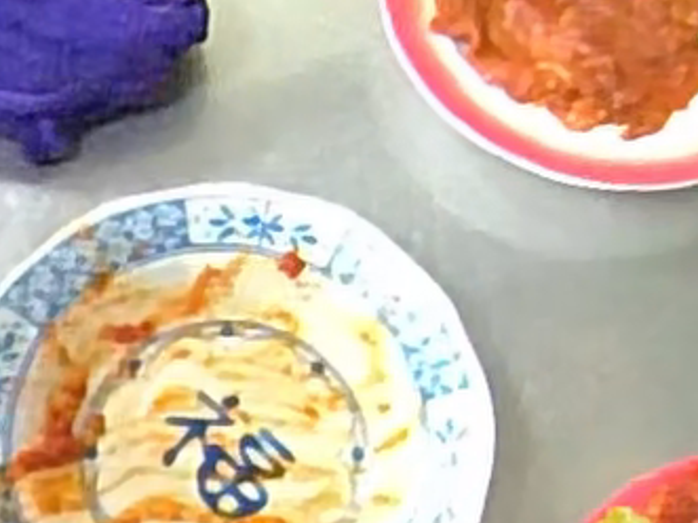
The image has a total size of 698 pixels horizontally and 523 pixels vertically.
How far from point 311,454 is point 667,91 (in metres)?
0.195

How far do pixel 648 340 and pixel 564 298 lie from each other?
0.113 ft

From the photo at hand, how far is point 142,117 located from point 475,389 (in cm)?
16.5

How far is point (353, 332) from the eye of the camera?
48.3cm

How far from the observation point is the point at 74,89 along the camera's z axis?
0.500 metres

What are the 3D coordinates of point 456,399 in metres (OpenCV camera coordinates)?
(0.035, 0.045, 0.467)

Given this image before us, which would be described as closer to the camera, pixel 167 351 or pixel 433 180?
pixel 167 351

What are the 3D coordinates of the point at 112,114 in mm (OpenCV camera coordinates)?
(-87, -54, 524)

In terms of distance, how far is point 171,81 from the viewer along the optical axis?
1.745ft

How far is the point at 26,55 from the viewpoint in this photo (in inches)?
19.47

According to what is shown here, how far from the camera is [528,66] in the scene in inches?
20.86

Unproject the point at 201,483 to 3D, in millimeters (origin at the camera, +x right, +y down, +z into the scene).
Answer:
(-48, 72, 463)

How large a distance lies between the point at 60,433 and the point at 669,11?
27.6 centimetres

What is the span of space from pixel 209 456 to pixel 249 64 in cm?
16.4

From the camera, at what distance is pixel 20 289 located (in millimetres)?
461

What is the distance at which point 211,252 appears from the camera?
1.593 feet

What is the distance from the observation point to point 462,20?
0.538 metres

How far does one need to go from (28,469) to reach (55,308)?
5.4 cm

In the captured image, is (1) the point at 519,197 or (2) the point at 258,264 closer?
(2) the point at 258,264

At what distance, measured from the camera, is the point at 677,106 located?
0.534 meters

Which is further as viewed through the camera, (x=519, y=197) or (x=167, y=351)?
(x=519, y=197)
